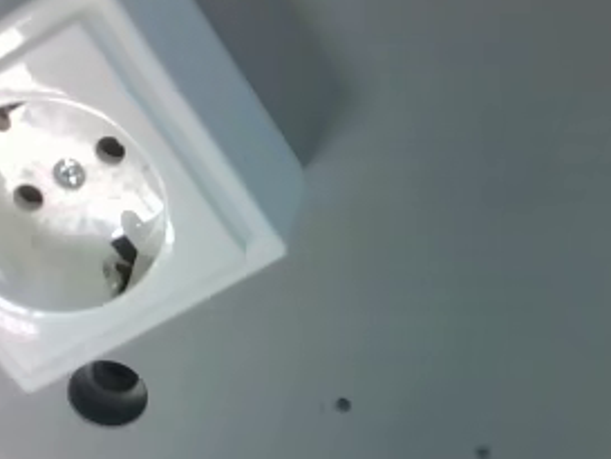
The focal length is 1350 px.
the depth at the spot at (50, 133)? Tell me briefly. 258 millimeters, roughly.
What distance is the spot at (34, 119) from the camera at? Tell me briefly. That's 257 millimeters.
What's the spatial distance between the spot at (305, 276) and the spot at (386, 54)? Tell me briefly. Close to 52 millimeters.
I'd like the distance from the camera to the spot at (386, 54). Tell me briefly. Maybe 285 millimeters.
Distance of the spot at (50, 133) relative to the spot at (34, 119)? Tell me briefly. Somewhere around 4 millimeters.
